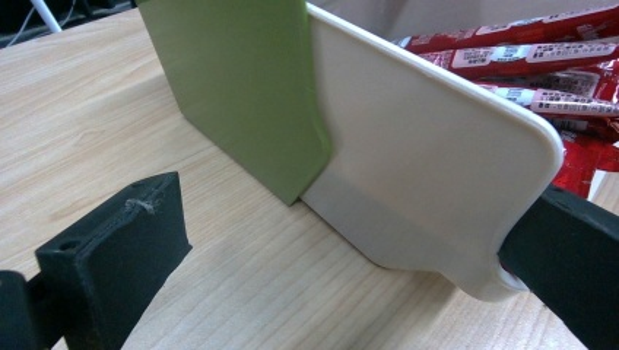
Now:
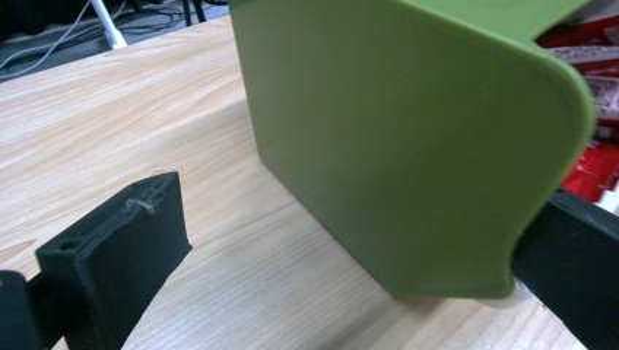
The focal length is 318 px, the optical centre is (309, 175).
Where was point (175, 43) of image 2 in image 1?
[107, 27]
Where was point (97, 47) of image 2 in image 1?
hidden
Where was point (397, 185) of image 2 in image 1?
[252, 89]
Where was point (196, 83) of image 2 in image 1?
[127, 59]
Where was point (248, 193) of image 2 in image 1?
[171, 142]
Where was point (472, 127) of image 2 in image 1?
[261, 15]
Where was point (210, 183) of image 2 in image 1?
[137, 137]
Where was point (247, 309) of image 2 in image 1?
hidden
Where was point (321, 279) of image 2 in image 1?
[230, 200]
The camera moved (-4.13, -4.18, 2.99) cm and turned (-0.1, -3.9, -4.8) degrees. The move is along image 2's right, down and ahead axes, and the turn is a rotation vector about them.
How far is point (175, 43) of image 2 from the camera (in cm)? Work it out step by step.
In image 1: (107, 27)
Lens distortion: small
Without the rotation = (107, 27) rotated by (0.1, 3.9, 4.8) degrees = (148, 17)
Disparity in x = 148 − 175 = -27 px
Pixels from centre = 148 − 309 = -161 px
Depth = (focal length × move right − pixels from centre × move ahead) ÷ disparity = (318 × (-4.13) − (-161) × 2.99) ÷ (-27) = (-1313.34 − (-481.39)) ÷ (-27) = -831.95 ÷ (-27) = 30.8 cm
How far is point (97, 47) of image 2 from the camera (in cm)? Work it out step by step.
In image 1: hidden, so can't triangulate
Depth ≈ 152.1 cm
